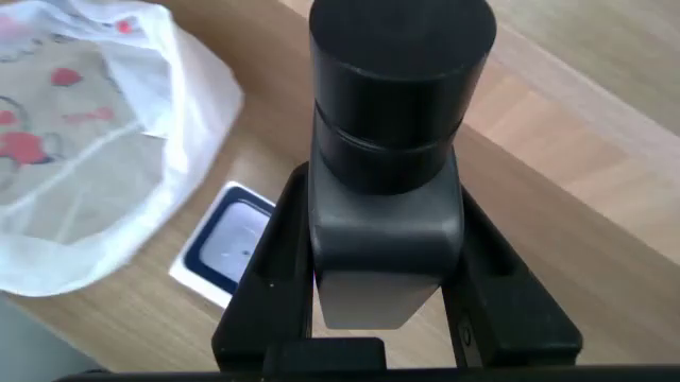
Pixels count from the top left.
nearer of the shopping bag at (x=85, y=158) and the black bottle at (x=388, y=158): The black bottle.
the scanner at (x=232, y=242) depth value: 33.7 cm.
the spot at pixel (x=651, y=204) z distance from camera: 45.1 cm.
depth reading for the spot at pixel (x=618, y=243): 50.5 cm.
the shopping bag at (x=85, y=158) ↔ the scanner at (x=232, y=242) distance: 21.0 cm.
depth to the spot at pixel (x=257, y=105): 45.4 cm.
